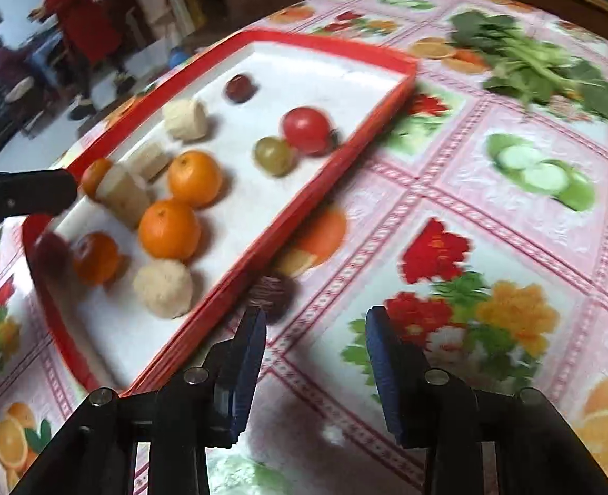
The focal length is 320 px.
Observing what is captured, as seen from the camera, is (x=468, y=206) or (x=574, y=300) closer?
(x=574, y=300)

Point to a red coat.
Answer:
(75,11)

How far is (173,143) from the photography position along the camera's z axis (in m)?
0.242

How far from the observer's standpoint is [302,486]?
0.110 m

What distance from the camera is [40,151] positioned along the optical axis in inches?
80.15

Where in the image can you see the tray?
[341, 154]

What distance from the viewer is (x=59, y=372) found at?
15.4cm

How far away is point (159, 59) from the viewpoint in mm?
2270

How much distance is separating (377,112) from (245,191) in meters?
0.094

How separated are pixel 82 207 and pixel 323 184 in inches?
8.19

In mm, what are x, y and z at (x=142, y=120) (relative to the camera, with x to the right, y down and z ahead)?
(-149, -114, 254)

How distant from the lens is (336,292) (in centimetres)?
15.4

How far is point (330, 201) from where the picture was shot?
18.3cm

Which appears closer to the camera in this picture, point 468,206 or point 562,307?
point 562,307

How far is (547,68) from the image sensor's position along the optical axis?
20.3 cm

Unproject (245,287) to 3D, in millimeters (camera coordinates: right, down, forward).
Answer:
(-28, 19, 154)

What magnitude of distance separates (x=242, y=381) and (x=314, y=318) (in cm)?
7.0

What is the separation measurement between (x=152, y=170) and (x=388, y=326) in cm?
19.7

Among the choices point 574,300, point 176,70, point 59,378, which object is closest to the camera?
point 574,300
